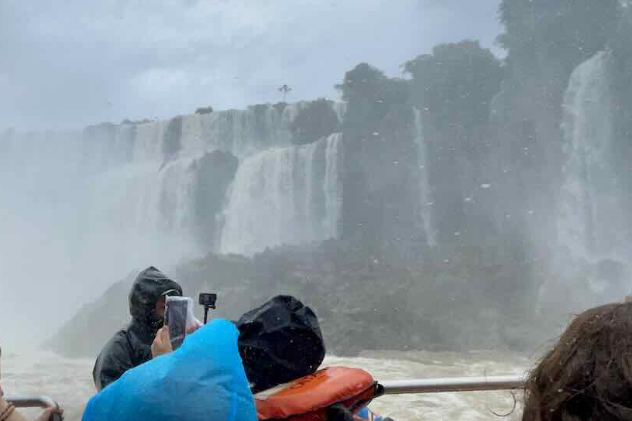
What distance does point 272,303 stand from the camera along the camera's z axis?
152 centimetres

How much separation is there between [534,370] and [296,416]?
1.67ft

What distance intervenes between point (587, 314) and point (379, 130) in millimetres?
31764

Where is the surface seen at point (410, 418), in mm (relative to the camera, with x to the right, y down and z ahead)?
(1066, 2355, 7070)

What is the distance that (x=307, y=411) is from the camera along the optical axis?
49.3 inches

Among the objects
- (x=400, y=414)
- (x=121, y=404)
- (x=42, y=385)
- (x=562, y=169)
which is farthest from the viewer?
(x=562, y=169)

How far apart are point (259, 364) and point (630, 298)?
78 centimetres

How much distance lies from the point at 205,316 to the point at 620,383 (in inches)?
56.3

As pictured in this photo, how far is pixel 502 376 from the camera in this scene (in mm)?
2216

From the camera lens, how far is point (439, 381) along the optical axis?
2199mm

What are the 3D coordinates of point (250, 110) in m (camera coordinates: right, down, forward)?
(-3.24, -4.92, 30.52)

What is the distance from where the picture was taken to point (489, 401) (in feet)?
30.2

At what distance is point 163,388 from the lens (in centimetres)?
56

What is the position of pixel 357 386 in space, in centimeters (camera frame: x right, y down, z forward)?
(9, 38, 133)

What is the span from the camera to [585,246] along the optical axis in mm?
25281

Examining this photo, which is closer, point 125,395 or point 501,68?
point 125,395

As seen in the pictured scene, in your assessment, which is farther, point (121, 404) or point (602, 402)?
point (602, 402)

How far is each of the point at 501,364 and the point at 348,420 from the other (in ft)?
62.3

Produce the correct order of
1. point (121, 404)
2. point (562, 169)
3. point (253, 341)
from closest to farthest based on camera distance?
point (121, 404) < point (253, 341) < point (562, 169)

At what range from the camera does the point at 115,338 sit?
8.17ft

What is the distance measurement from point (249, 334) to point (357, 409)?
297 mm

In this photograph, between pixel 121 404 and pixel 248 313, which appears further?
pixel 248 313

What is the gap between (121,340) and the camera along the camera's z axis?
2.47 metres
